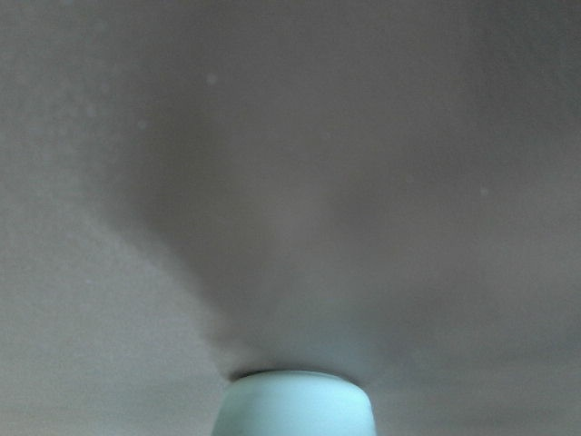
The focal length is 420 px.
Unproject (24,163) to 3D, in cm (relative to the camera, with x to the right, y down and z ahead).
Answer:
(-4.3, -0.9, 6.7)

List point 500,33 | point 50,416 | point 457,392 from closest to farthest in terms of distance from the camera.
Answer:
1. point 500,33
2. point 457,392
3. point 50,416

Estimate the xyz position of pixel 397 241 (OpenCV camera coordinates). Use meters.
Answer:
(0.020, 0.004, 0.080)

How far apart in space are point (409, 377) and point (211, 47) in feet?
0.438

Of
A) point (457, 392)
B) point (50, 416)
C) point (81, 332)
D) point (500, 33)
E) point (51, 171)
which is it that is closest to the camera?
point (500, 33)

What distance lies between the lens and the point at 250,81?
53mm

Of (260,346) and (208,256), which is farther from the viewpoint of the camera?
(260,346)

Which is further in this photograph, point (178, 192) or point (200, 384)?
point (200, 384)

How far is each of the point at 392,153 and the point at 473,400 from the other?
0.145m

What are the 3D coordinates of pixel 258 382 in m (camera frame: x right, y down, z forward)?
(-0.010, 0.050, 0.130)

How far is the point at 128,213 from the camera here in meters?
0.077

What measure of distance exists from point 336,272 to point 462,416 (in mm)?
143

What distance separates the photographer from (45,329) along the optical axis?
127 mm

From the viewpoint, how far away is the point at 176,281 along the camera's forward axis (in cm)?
9.8

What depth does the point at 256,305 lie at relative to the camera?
10.7 centimetres

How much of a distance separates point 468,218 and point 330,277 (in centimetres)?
3.2

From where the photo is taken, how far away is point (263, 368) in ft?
0.485

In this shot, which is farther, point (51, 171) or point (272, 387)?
point (272, 387)

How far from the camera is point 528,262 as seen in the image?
0.278 feet

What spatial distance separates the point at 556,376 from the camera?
0.140 metres

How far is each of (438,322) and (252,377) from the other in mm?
60

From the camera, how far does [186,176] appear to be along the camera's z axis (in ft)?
0.224

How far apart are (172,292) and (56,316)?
0.041 m
